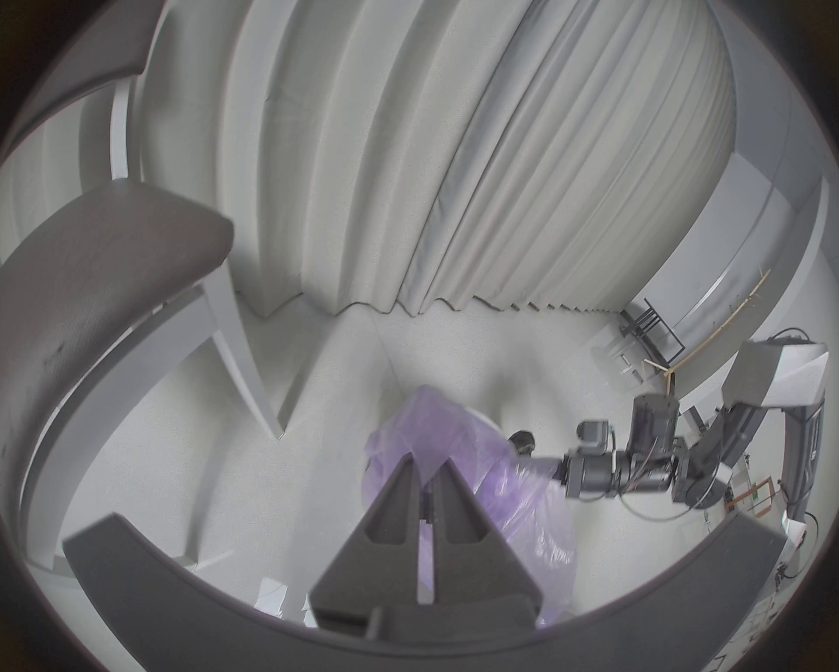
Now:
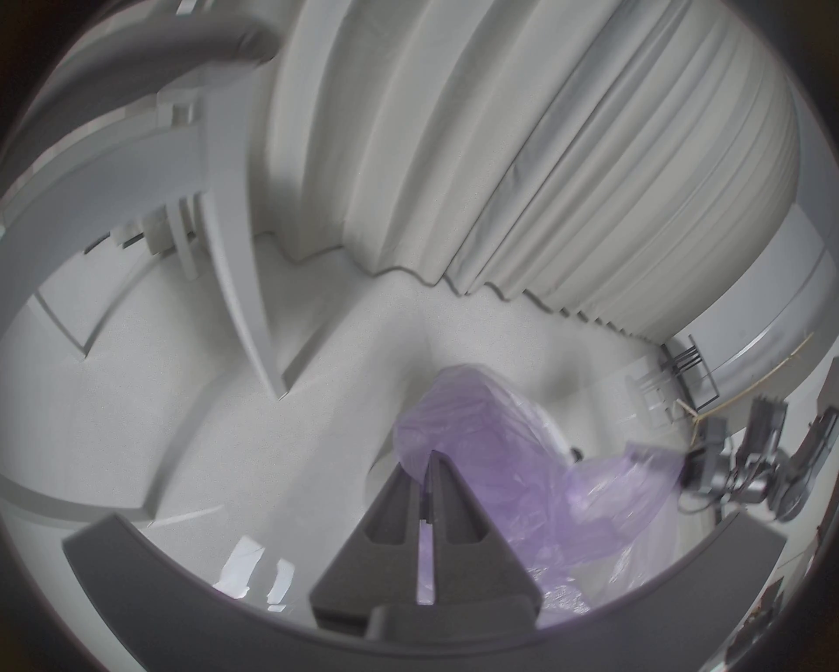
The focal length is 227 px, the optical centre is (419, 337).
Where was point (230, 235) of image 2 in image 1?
[233, 346]
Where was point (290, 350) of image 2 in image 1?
[278, 396]
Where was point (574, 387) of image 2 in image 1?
[533, 374]
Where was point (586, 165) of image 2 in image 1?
[506, 180]
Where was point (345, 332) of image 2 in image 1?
[321, 371]
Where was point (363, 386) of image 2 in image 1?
[344, 414]
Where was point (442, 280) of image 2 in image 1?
[396, 305]
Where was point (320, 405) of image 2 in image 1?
[312, 437]
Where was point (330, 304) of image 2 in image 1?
[303, 349]
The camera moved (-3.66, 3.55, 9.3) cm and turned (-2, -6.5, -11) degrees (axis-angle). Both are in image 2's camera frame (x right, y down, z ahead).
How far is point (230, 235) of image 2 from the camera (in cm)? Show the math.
Match in image 1: (233, 346)
Lens distortion: too large to triangulate
Depth by eye ~ 11.5 cm
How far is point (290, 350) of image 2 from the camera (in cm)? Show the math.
Match in image 1: (278, 396)
Lens distortion: too large to triangulate
Depth by eye ~ 40.9 cm
